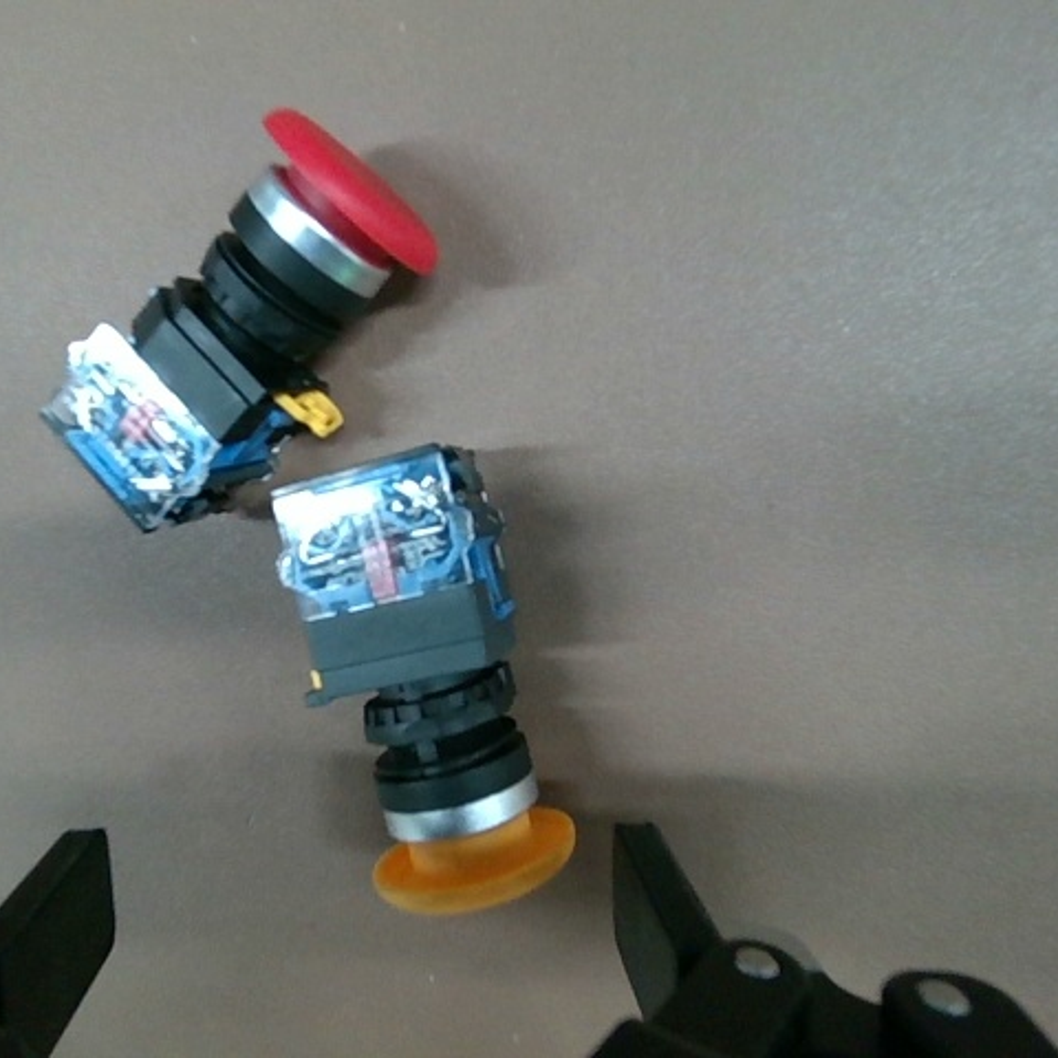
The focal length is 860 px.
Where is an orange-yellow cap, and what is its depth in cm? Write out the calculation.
Location: (474, 871)
Edge pixels: (380, 892), (574, 840)
Apparent size = √((574 - 380)² + (892 - 840)²) = 201 px
Actual size ≈ 3.6 cm
Distance from the camera = focal length · actual size / apparent size = 860 · 3.6 / 201 = 15.4 cm
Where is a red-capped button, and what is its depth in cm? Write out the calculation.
Location: (349, 197)
Edge pixels: (264, 122), (428, 269)
Apparent size = √((428 - 264)² + (269 - 122)²) = 220 px
Actual size ≈ 3.6 cm
Distance from the camera = focal length · actual size / apparent size = 860 · 3.6 / 220 = 14.1 cm
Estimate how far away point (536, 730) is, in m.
0.174
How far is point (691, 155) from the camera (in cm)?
15.4
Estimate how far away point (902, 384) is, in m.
0.148
